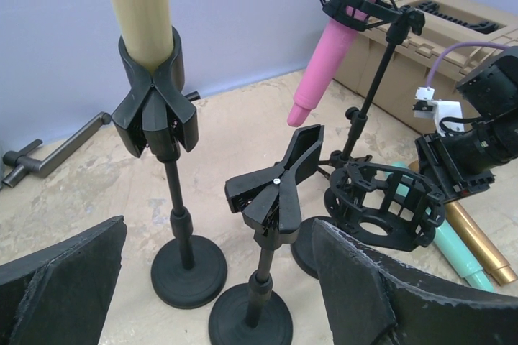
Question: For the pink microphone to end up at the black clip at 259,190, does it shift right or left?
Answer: left

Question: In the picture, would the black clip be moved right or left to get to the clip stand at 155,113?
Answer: left

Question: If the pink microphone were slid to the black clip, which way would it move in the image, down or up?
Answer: down

